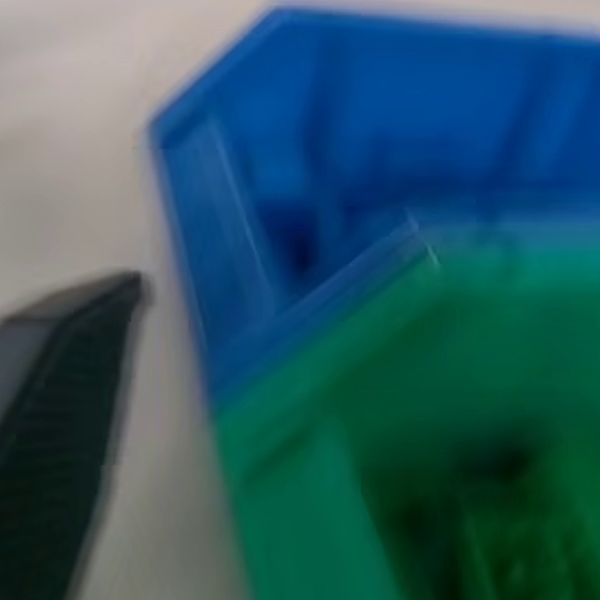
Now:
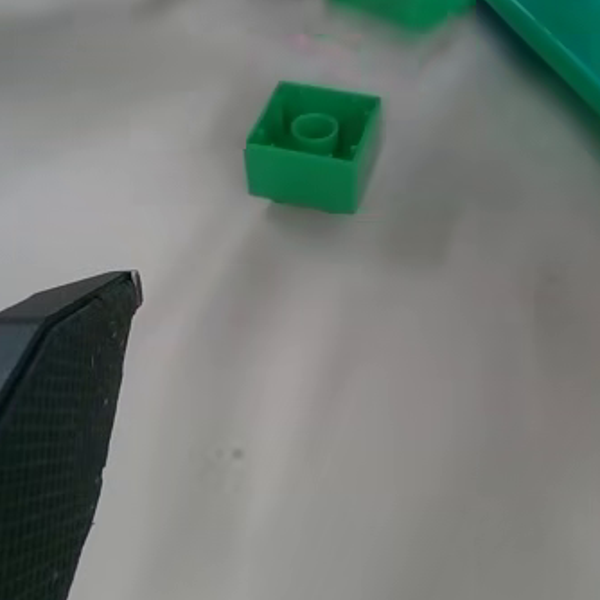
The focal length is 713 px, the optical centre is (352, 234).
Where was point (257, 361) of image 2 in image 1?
out of view
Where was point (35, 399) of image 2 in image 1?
on the gripper
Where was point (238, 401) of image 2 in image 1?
out of view
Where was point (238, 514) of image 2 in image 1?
out of view
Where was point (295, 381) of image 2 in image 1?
out of view
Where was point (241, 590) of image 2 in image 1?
out of view
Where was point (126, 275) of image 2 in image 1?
on the gripper
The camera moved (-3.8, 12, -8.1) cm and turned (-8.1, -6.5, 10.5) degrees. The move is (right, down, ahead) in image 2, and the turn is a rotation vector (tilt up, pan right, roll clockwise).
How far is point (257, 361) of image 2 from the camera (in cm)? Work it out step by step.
Same point in image 1: out of view, so can't triangulate
Depth ≈ 17.9 cm
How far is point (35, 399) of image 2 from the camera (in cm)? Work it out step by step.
Same point in image 1: it moves with the camera, so can't triangulate
Depth ≈ 6.8 cm
